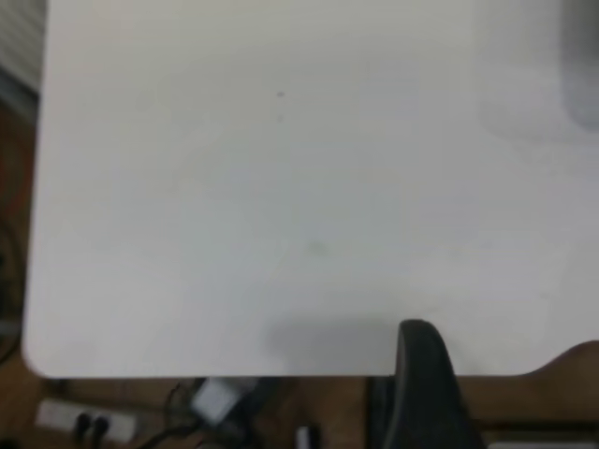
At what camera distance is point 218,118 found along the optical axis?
1.613ft

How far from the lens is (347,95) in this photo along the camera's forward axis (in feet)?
1.574

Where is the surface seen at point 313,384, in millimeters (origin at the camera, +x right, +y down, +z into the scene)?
(17, 364, 1356)

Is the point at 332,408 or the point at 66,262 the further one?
the point at 332,408

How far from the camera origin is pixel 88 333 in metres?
0.474

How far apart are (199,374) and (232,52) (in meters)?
0.273

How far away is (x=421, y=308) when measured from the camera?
0.443 meters

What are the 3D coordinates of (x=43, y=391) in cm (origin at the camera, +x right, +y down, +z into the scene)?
(-65.9, 40.4, 145.6)

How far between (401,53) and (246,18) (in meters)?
0.139

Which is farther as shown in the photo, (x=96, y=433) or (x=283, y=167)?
(x=96, y=433)

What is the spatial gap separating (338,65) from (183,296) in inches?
9.14

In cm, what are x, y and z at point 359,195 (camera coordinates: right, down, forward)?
(4.4, -2.9, 46.4)

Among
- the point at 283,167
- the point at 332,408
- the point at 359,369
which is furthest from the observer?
the point at 332,408

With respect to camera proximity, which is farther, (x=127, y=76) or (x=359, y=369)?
(x=127, y=76)

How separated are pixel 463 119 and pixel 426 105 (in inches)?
1.26

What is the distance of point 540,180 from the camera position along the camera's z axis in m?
0.448

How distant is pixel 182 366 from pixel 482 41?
35.7 centimetres

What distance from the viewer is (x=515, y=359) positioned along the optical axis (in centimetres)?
42.8

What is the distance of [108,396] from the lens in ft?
4.708

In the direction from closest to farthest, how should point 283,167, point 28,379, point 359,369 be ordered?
1. point 359,369
2. point 283,167
3. point 28,379

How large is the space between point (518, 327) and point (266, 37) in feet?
1.032

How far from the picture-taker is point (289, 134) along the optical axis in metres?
0.481

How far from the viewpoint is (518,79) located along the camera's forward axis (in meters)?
0.463
